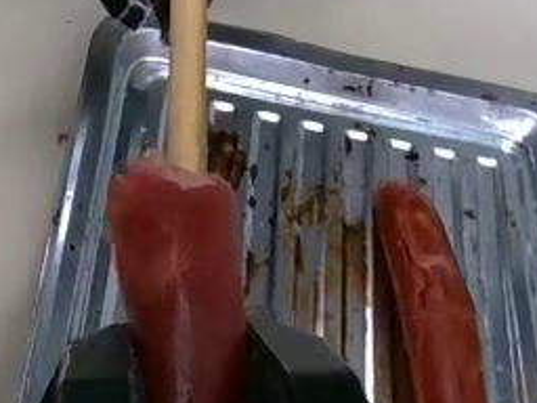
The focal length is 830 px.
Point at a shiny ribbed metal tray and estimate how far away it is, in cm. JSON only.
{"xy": [313, 124], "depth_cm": 22.4}
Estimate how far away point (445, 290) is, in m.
0.192
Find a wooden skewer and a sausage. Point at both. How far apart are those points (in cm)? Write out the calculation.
Wooden skewer: at (187, 118), depth: about 11.9 cm
Sausage: at (439, 317), depth: about 18.9 cm
Offset across the image: about 6.9 cm
Depth offset = 18.9 - 11.9 = 7.0 cm
Total distance = sqrt(offset across the image^2 + depth offset^2) = sqrt(6.9^2 + 7.0^2) = 9.8 cm
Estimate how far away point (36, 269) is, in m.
0.195
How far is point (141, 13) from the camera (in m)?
0.119
